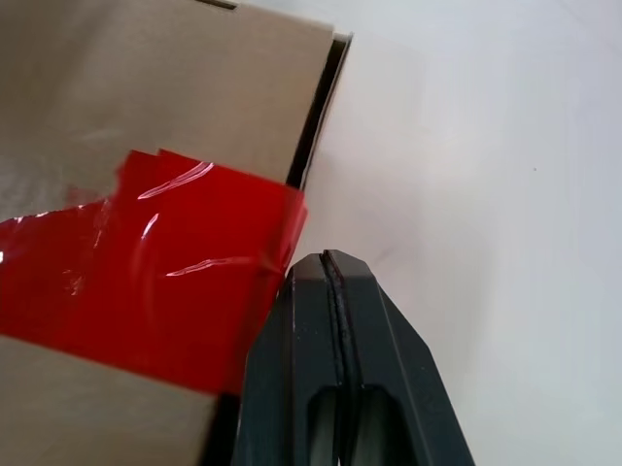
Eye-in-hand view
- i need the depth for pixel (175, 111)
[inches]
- 3.9 in
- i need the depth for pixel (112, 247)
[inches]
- 3.4 in
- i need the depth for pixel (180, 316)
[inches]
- 3.3 in
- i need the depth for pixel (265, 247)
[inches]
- 3.5 in
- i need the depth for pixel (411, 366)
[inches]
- 2.4 in
